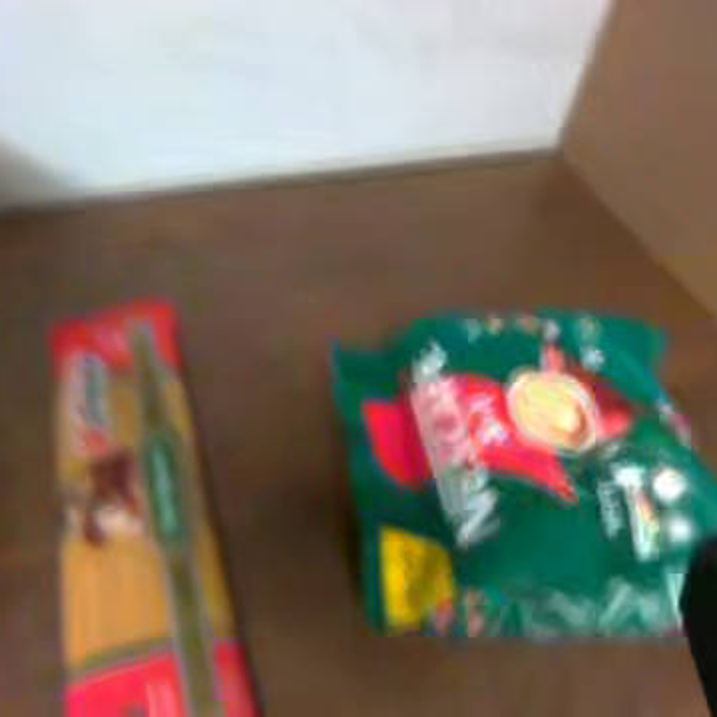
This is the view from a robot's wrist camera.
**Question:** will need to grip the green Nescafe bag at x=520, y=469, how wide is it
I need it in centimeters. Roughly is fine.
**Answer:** 21

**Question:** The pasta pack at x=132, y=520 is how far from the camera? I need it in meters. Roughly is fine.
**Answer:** 0.36

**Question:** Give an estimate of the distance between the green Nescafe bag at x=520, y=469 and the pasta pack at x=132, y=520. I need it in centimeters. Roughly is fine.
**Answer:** 22

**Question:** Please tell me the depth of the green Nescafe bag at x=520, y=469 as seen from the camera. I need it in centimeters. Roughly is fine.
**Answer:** 35

